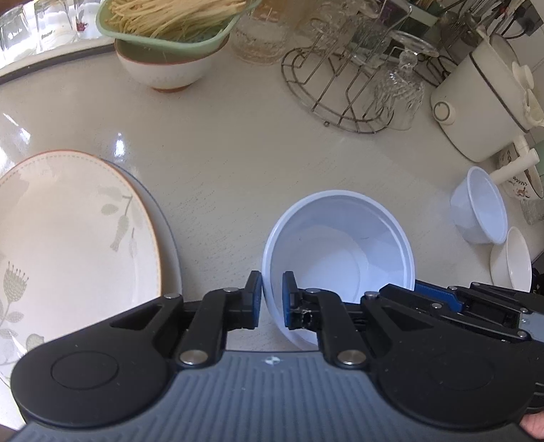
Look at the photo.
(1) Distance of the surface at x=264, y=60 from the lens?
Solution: 296 millimeters
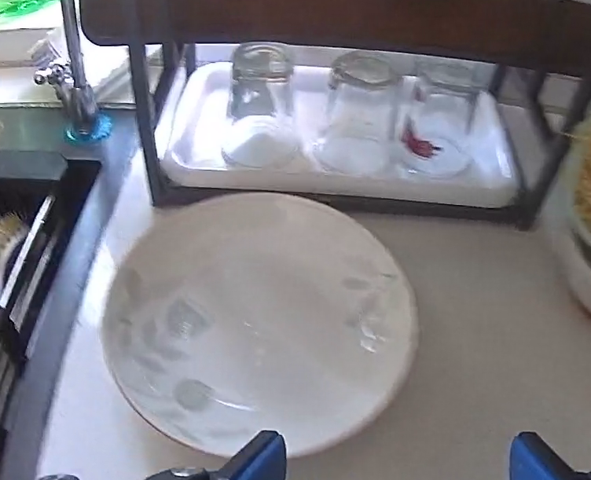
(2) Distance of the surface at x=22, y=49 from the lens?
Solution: 536 millimeters
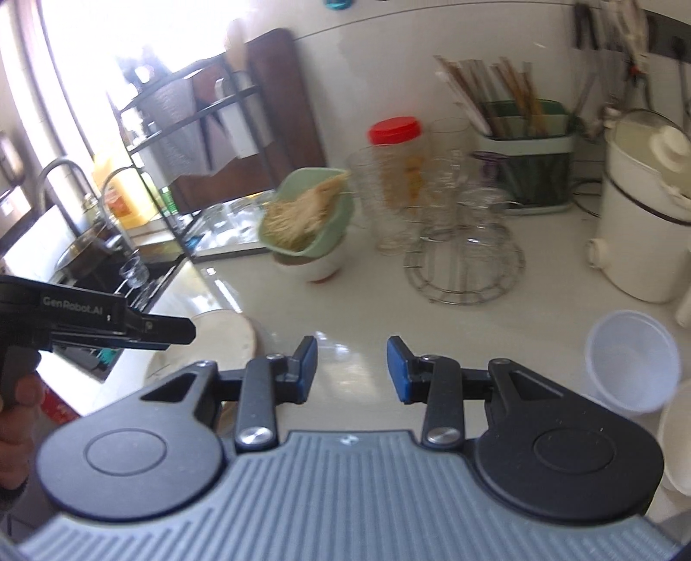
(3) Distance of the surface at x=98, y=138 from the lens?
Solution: 824 millimeters
